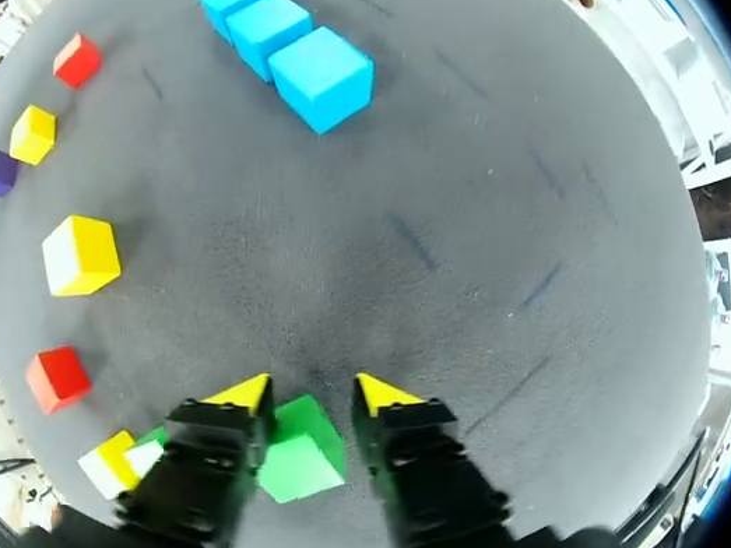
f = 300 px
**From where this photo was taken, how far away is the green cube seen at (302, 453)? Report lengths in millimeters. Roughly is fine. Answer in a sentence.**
The green cube seen at (302, 453) appears at a camera distance of 90 mm.

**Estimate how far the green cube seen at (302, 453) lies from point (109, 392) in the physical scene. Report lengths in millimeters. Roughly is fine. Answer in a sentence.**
A string stretched from point (109, 392) to the green cube seen at (302, 453) would measure 121 mm.

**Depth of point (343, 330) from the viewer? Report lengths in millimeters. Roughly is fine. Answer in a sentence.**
From the viewpoint of this photo, point (343, 330) is 119 mm away.

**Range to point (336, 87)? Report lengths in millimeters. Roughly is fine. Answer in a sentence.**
Measured from the camera, point (336, 87) is 92 mm away.

